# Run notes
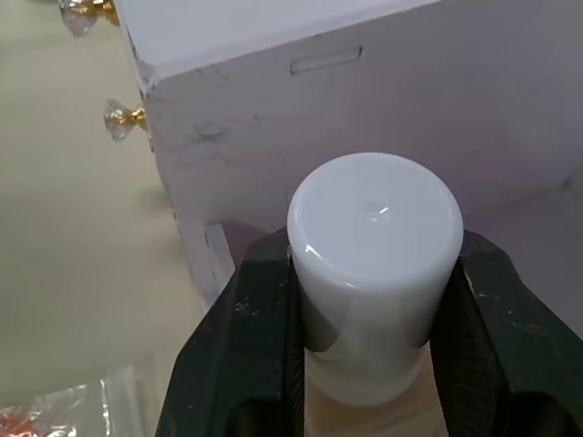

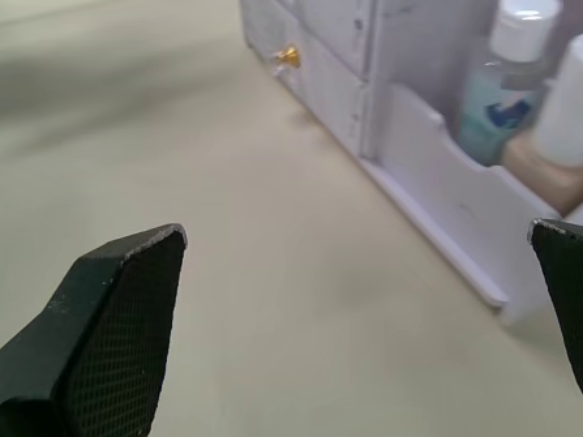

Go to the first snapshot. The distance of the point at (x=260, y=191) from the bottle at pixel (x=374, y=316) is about 8.4 centimeters.
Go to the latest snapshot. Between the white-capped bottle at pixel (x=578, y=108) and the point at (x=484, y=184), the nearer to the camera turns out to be the white-capped bottle at pixel (x=578, y=108).
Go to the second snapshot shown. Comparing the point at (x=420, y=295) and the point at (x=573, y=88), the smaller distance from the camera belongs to the point at (x=573, y=88).
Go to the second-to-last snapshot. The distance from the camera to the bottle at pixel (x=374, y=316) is 7.4 centimeters.
